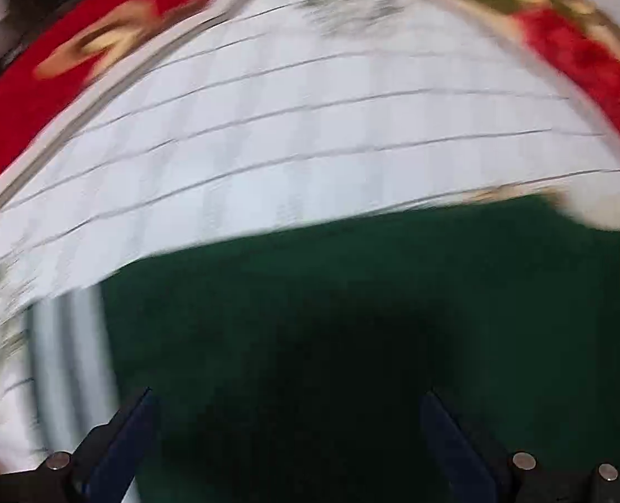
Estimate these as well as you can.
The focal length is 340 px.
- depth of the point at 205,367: 0.191 meters
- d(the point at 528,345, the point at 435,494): 0.124 meters
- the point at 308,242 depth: 0.224 meters
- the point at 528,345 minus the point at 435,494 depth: 0.043 meters
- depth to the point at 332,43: 0.295 meters
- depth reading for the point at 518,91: 0.303 meters
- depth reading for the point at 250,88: 0.268 meters
